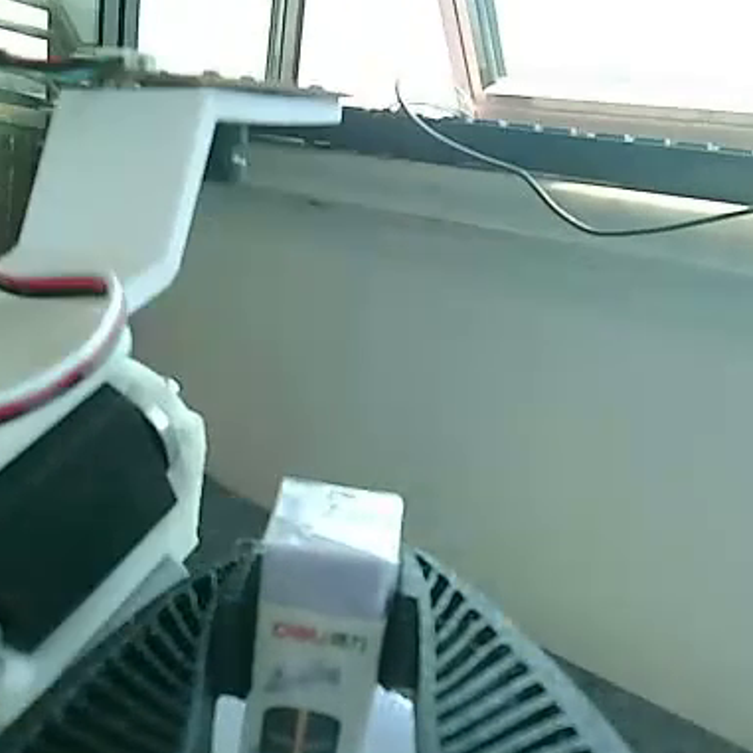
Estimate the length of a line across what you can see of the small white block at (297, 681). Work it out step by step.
Actual span ≈ 1.7 cm
Opposite edges: (251, 676), (376, 690)
Apparent span = √((376 - 251)² + (690 - 676)²) = 126 px
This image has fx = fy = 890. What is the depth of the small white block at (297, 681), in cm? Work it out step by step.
Depth = focal length × actual span / apparent span = 890 × 1.7 / 126 = 12.0 cm
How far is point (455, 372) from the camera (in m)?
0.540
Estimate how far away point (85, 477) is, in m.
0.117
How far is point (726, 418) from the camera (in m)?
0.436
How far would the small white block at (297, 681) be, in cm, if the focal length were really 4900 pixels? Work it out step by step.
Depth = focal length × actual span / apparent span = 4900 × 1.7 / 126 = 66.1 cm
